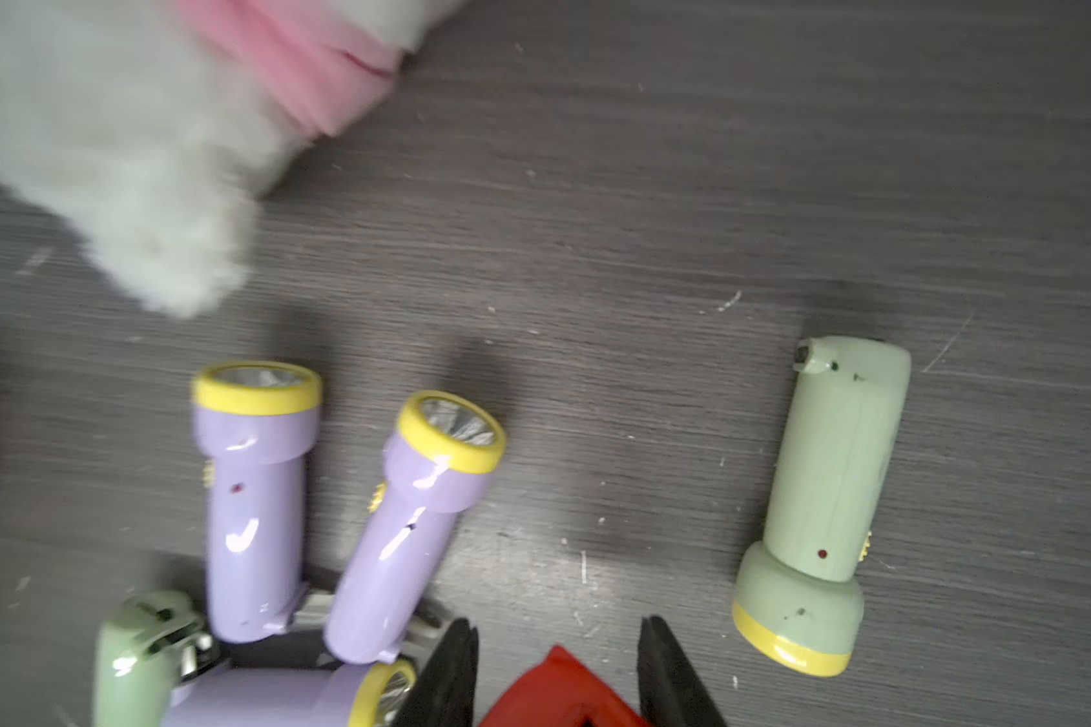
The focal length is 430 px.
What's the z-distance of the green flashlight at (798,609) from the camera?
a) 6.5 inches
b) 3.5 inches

a

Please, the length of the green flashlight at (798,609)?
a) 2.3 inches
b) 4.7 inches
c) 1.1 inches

b

